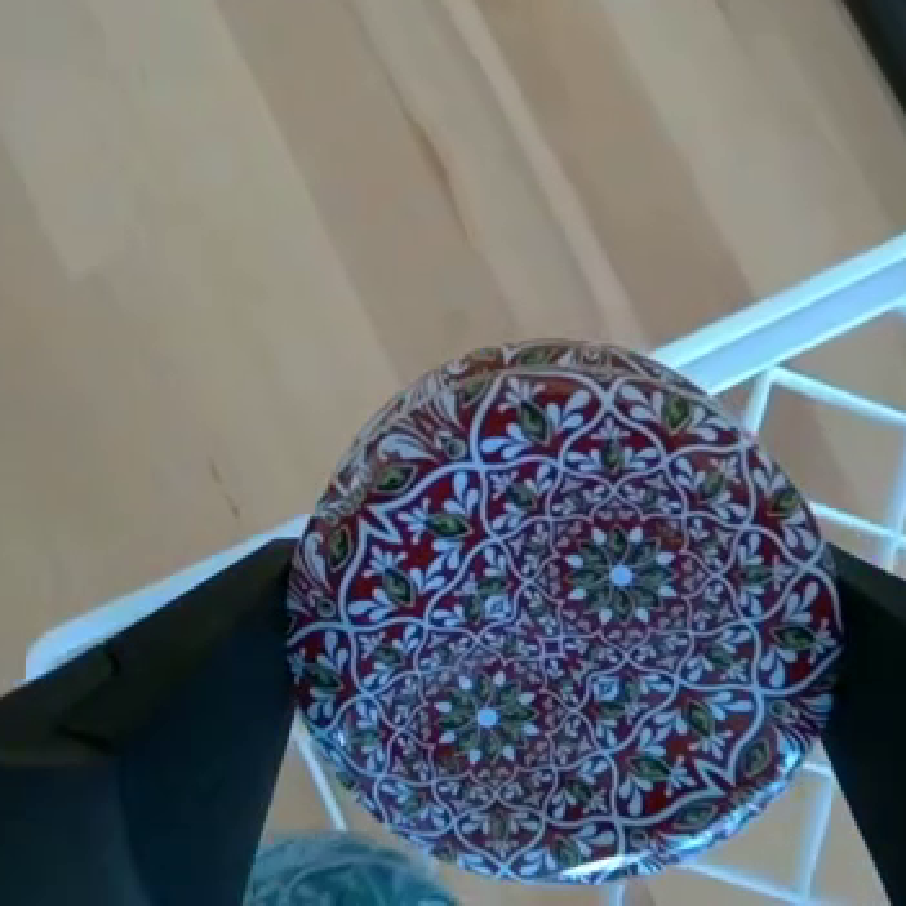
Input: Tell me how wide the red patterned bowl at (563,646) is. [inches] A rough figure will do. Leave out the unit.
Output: 2
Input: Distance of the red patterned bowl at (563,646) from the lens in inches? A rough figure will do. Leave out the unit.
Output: 3
